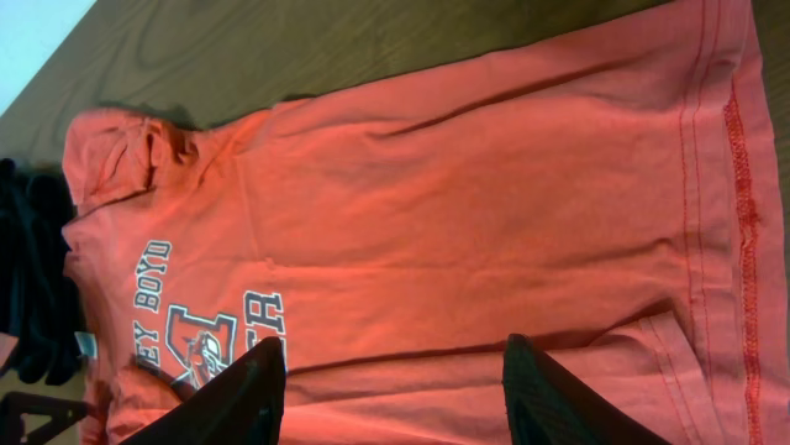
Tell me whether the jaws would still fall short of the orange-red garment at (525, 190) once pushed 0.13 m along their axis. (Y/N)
Y
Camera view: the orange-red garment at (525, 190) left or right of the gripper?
Right
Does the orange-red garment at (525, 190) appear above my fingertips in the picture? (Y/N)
Y
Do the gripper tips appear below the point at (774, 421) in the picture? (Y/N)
N
